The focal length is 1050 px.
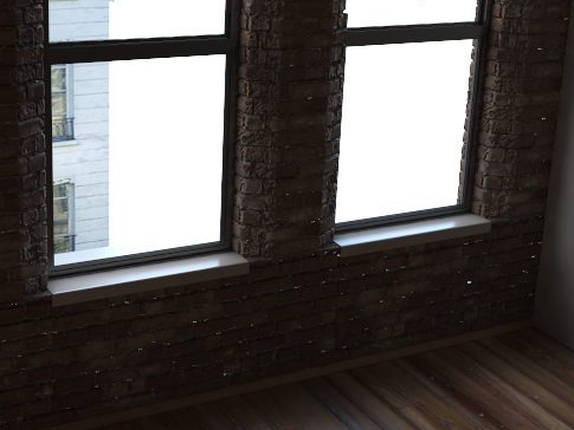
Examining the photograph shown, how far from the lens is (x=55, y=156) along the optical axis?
14.8ft

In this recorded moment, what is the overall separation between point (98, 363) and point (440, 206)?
6.73 ft

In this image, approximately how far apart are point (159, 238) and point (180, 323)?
16.0 inches

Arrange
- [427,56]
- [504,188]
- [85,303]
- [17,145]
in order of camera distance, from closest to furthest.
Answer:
[17,145] < [85,303] < [427,56] < [504,188]

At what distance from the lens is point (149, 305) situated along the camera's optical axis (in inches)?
188

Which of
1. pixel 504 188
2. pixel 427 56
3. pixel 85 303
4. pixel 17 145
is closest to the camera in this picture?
pixel 17 145

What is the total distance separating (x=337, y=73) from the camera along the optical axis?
16.2 ft

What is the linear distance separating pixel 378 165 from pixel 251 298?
38.3 inches

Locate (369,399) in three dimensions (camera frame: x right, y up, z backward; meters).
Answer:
(0.40, -0.90, -5.20)

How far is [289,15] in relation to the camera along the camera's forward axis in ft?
15.3

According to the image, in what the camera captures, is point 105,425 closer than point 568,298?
Yes

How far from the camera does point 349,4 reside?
184 cm

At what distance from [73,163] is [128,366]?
3.22 feet

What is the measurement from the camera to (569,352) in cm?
578

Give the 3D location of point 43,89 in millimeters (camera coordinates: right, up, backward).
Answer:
(-1005, 520, -4287)

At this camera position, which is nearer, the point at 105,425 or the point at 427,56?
the point at 105,425

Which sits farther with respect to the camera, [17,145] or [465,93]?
[465,93]

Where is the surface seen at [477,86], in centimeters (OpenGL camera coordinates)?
(101, 68, -554)

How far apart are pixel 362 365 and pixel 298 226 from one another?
0.92 meters

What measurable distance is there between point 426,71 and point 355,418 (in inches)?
69.8

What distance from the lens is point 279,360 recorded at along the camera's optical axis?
5278mm

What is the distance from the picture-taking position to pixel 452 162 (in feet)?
18.5

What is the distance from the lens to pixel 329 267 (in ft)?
17.2
